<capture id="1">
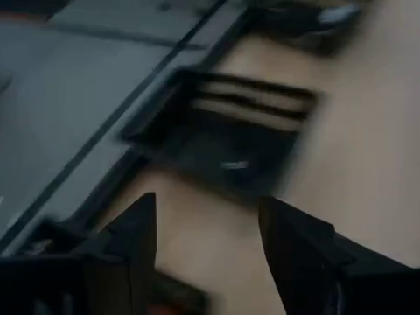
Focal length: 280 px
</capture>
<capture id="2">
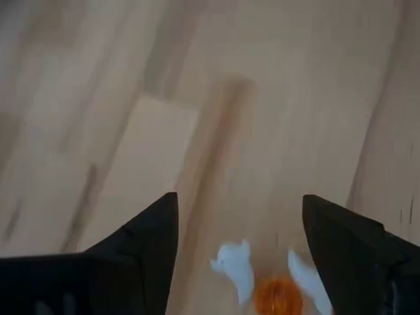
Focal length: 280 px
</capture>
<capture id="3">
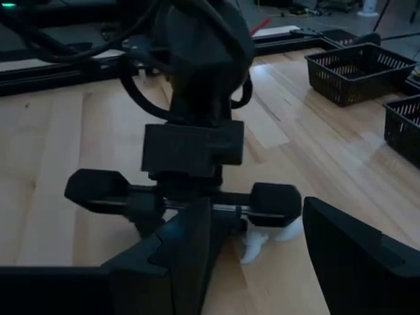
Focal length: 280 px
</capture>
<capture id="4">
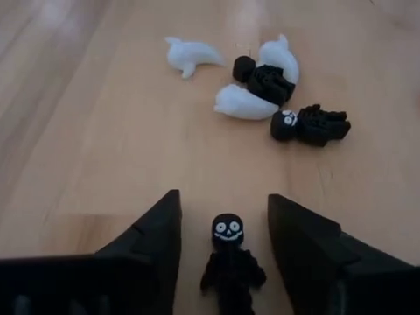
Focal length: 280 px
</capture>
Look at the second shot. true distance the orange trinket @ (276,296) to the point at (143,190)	3.7 inches.
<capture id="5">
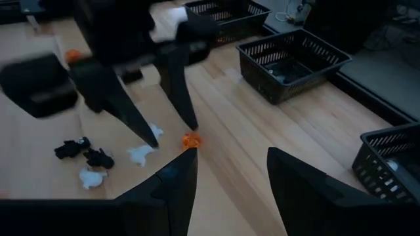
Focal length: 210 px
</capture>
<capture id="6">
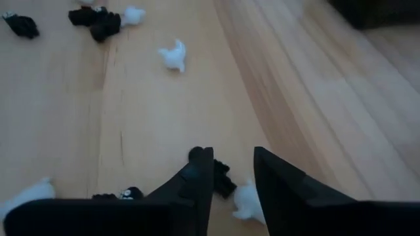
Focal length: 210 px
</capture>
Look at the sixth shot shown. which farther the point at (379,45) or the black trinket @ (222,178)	The point at (379,45).
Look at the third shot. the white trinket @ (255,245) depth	10.3 inches.
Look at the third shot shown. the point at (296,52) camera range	25.2 inches.
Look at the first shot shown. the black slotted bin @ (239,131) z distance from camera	11.6 inches.
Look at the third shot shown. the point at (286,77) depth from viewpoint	21.2 inches.
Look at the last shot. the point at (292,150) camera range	5.7 inches.
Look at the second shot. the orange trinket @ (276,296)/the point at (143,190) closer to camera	The orange trinket @ (276,296).
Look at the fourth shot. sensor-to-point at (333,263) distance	2.5 inches.
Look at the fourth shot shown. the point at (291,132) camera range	4.6 inches.
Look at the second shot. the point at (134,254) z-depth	2.4 inches.
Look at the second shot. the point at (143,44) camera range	7.2 inches.
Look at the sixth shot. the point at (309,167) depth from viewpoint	5.4 inches.
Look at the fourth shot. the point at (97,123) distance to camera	5.0 inches.
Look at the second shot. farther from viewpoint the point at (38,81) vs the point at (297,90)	The point at (38,81).
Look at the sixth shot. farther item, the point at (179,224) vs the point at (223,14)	The point at (223,14).
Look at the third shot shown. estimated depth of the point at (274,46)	25.0 inches.
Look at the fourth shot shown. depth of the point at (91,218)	4.0 inches.
